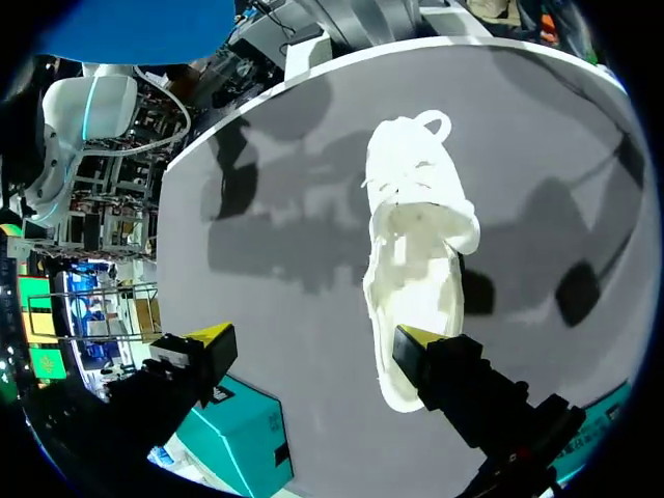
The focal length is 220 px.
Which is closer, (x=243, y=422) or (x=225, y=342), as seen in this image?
(x=225, y=342)

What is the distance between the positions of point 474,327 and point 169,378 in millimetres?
276

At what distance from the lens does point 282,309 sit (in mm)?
335

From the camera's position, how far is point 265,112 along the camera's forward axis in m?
0.386

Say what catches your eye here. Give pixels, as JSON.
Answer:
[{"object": "shoe", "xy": [415, 259]}]

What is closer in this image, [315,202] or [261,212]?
[315,202]

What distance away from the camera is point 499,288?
0.189 meters

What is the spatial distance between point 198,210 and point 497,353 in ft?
2.115

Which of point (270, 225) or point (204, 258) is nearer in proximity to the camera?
point (270, 225)

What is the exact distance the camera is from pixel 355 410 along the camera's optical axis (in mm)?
265

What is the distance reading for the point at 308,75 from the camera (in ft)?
1.123

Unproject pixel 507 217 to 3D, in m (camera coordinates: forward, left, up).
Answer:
(0.187, -0.211, 0.036)

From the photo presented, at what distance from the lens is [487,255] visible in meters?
0.199

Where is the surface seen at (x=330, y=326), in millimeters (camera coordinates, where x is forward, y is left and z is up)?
(293, -7, -108)

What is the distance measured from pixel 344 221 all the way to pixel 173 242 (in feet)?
1.834

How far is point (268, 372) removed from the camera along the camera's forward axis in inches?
13.71

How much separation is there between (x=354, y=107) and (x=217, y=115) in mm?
2318

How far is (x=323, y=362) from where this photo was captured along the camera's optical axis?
29.5cm
